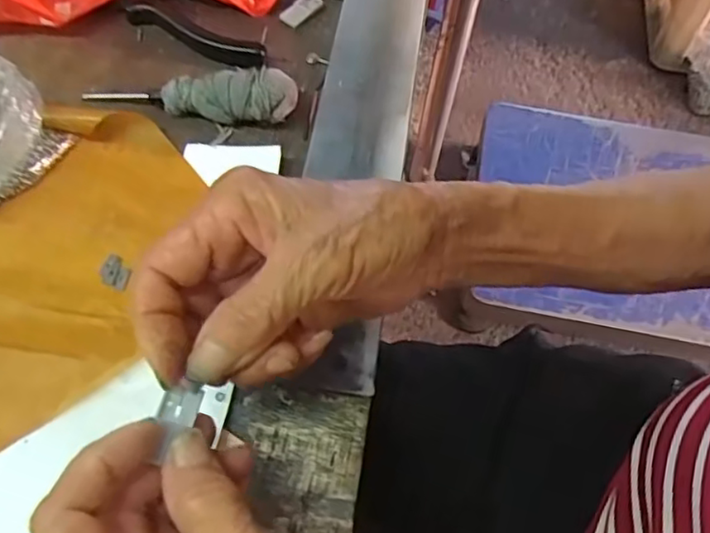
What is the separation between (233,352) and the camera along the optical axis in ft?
0.681

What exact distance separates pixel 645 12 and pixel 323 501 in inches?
65.66

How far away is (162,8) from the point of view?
1.294 ft

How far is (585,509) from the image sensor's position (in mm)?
345

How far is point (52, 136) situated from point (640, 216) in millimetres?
302

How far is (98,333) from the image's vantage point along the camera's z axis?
28.6 cm

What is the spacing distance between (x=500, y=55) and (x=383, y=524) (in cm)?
129.0

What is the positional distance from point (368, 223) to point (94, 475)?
4.44 inches

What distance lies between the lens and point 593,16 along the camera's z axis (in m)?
1.595

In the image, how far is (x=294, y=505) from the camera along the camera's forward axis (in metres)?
0.257

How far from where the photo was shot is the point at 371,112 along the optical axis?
0.369 m

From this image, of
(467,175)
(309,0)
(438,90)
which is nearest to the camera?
(309,0)

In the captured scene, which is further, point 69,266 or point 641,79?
point 641,79

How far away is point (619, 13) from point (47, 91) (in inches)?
61.72

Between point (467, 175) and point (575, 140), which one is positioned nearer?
point (575, 140)

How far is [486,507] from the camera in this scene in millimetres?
360

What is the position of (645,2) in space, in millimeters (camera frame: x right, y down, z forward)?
(726, -658, 1580)

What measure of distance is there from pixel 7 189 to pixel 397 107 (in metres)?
0.215

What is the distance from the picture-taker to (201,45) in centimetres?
38.8

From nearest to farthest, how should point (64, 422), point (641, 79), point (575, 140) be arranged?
point (64, 422) < point (575, 140) < point (641, 79)

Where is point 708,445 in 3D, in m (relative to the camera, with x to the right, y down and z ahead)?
(0.146, 0.074, 0.261)

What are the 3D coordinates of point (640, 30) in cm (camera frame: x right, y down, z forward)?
(71.6, -59.1, 158.4)
